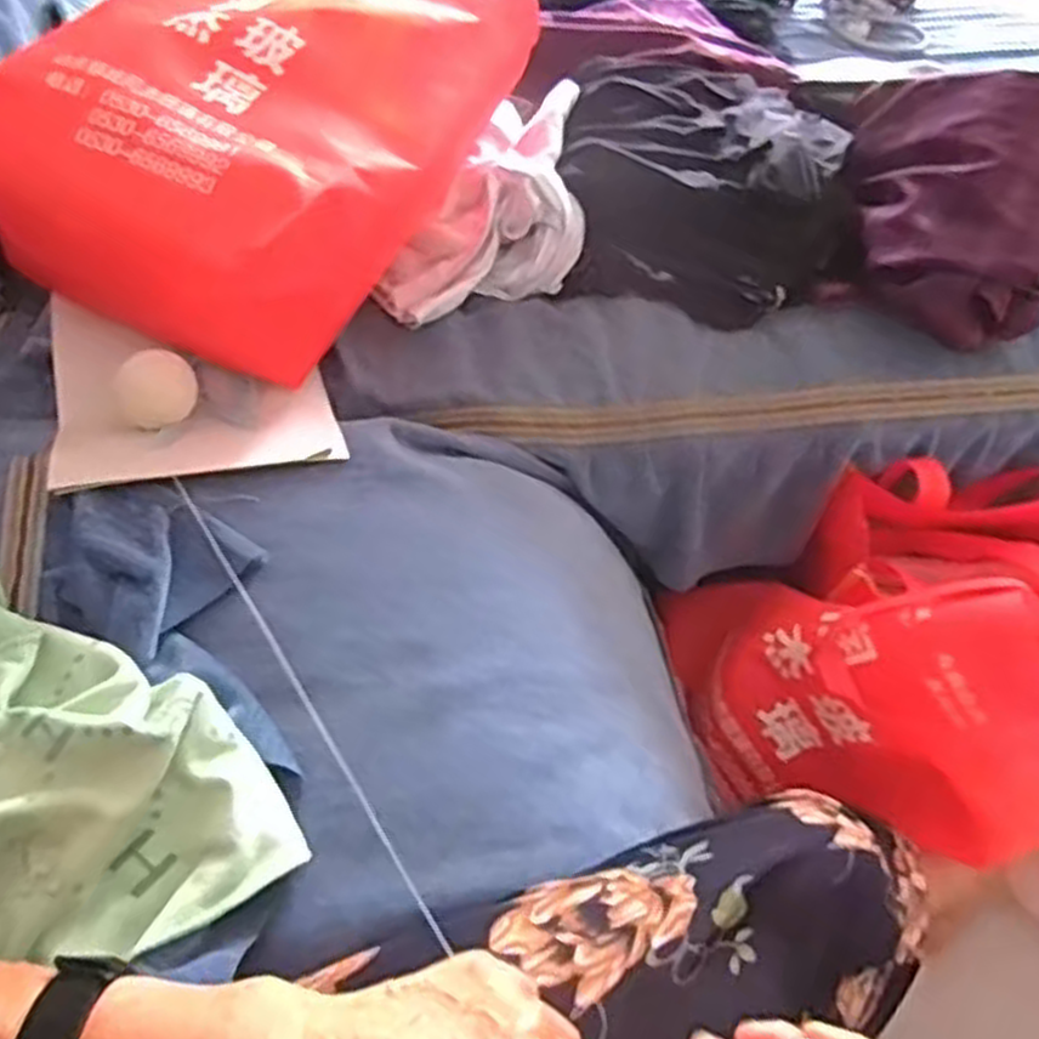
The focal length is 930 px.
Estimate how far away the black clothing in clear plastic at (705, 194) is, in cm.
82.6
